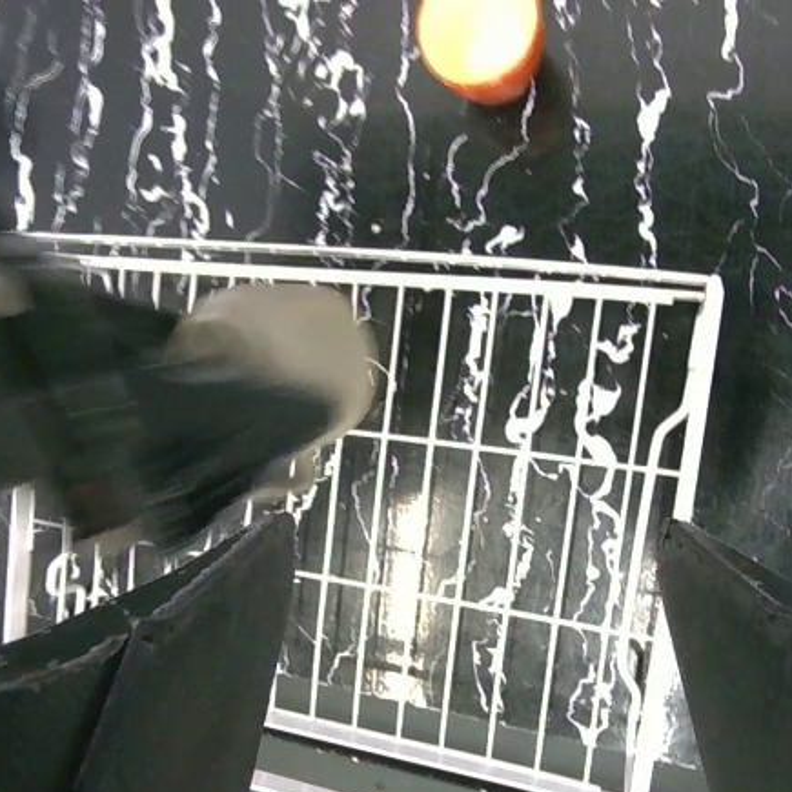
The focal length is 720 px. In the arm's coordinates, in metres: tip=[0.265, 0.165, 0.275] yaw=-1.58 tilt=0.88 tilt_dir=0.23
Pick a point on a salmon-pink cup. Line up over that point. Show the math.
Salmon-pink cup: at (483, 46)
Where the gripper would land: (608, 469)
Error right in the picture ≈ -0.053 m
Error up in the picture ≈ 0.214 m
Picture right, in the arm's axes = (cos(yaw), sin(yaw)) = (cos(-1.58), sin(-1.58)) = (-0.009, -1.000)
Picture up, in the arm's axes = (-sin(yaw), cos(yaw)) = (1.000, -0.009)
Move = error right × picture right + error up × picture up = -0.053 × (-0.009, -1.000) + 0.214 × (1.000, -0.009) = (0.214, 0.051) m
Goal = tip + move = (0.265, 0.165) + (0.214, 0.051) = (0.479, 0.216) m
Distance to move = √(0.214² + 0.051²) = 0.220 m
Already lined up (within 0.02 m)? 0.220 ≥ 0.02, so no
